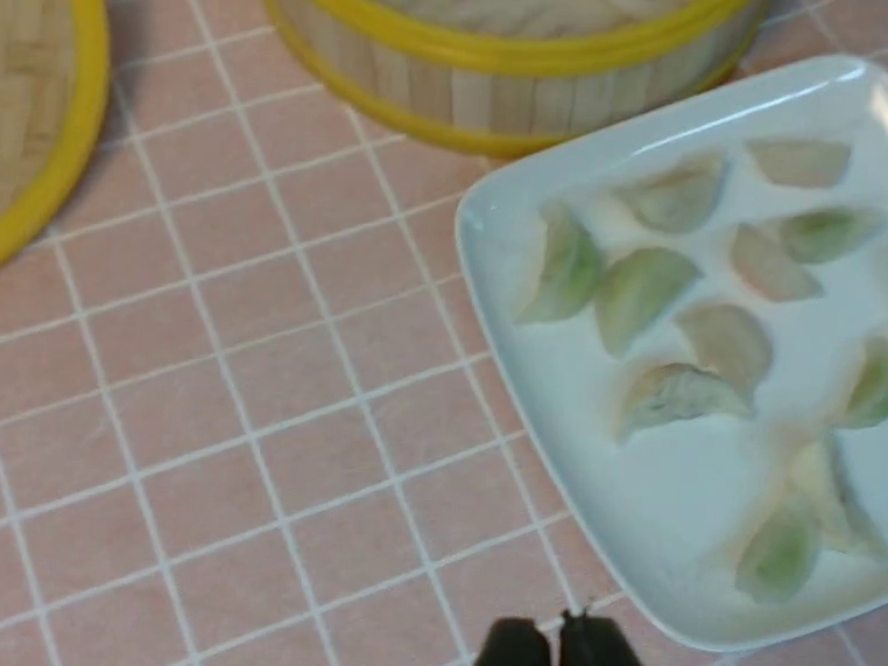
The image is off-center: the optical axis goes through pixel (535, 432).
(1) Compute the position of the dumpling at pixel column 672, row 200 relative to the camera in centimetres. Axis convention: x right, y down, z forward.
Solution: [6.1, -10.2, 46.0]
